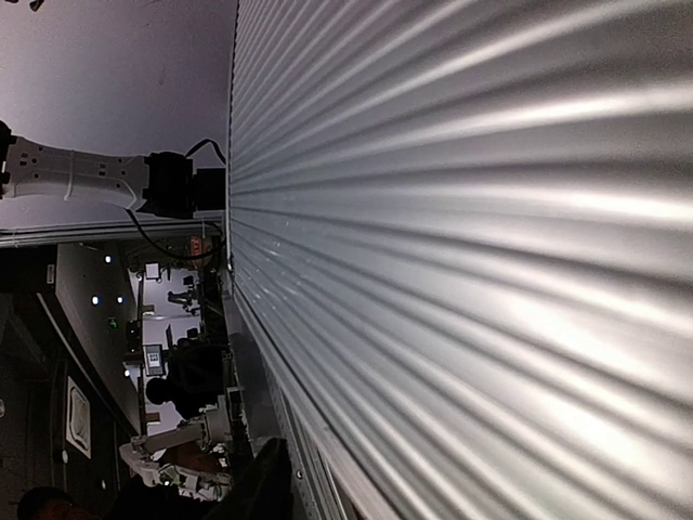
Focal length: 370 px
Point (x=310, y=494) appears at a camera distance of 11.6 inches.
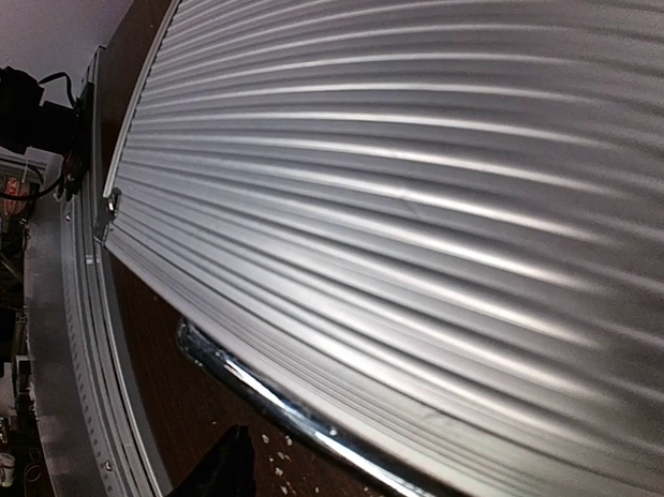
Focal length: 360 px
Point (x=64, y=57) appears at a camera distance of 17.9 inches.
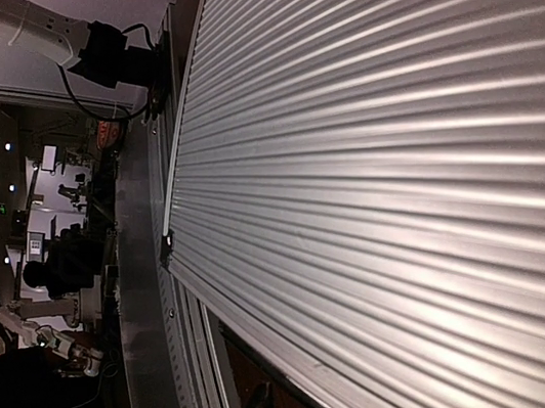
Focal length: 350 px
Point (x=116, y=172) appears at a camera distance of 37.4 inches.
